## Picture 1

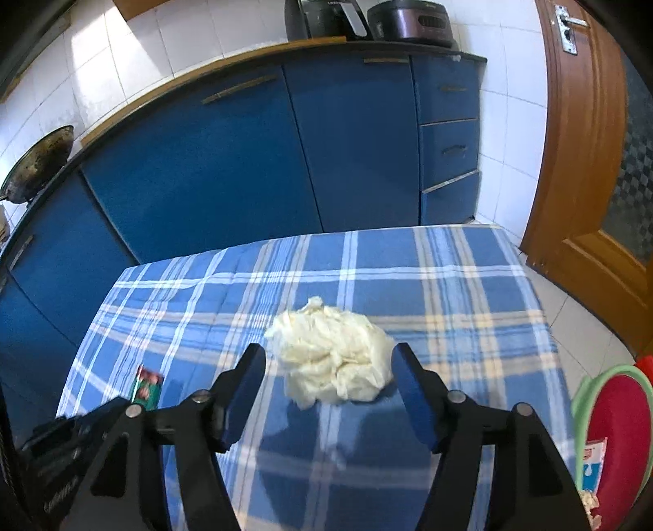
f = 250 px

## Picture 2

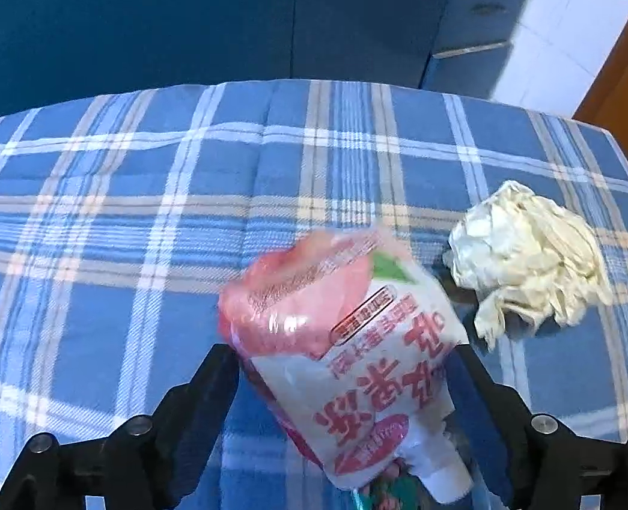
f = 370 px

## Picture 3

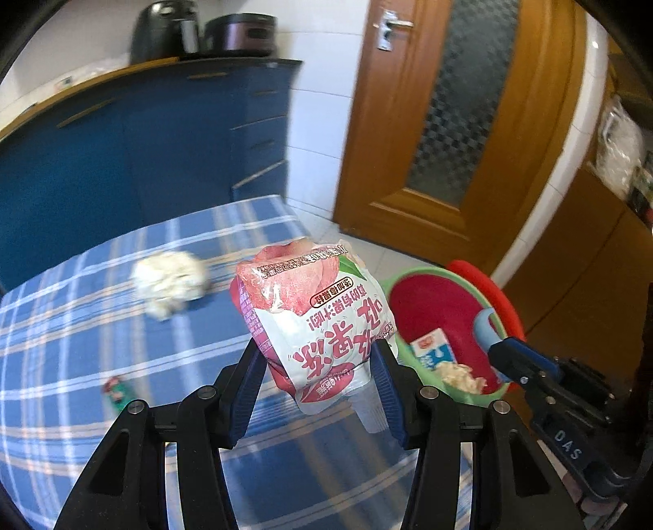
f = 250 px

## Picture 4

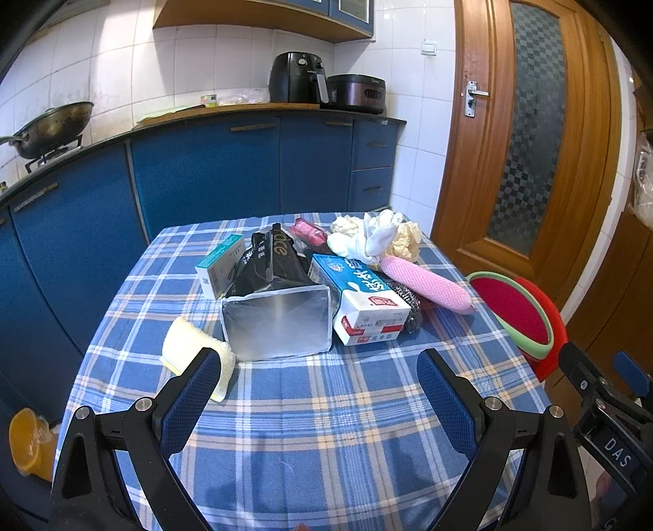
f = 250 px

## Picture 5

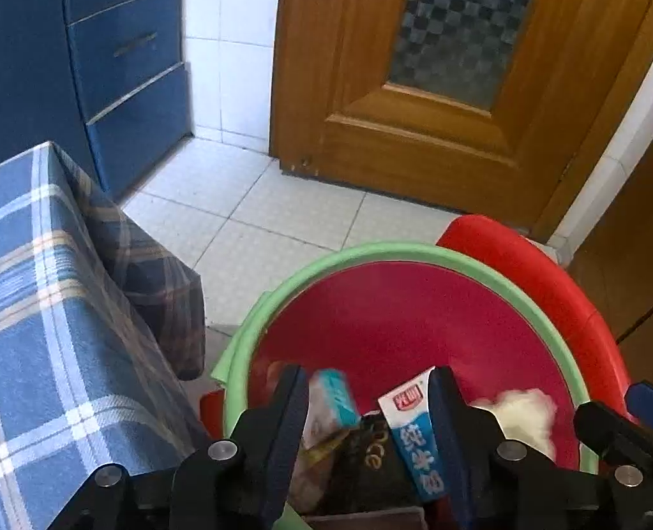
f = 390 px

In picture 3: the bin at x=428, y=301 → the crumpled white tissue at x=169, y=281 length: 16.0 in.
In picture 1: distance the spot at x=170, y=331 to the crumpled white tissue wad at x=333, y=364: 7.1 in.
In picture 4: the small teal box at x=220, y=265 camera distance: 11.8 in.
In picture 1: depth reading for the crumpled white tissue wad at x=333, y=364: 4.7 in.
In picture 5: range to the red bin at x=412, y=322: 12.8 in.
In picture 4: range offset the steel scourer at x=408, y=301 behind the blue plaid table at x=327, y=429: 2.5 in.
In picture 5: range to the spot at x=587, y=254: 31.6 in.
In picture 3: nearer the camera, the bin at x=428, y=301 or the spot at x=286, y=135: The bin at x=428, y=301.
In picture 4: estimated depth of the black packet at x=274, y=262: 9.0 in.
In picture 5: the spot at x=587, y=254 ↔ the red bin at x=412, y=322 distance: 28.9 in.
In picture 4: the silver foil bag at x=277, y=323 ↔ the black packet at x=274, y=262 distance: 2.2 in.
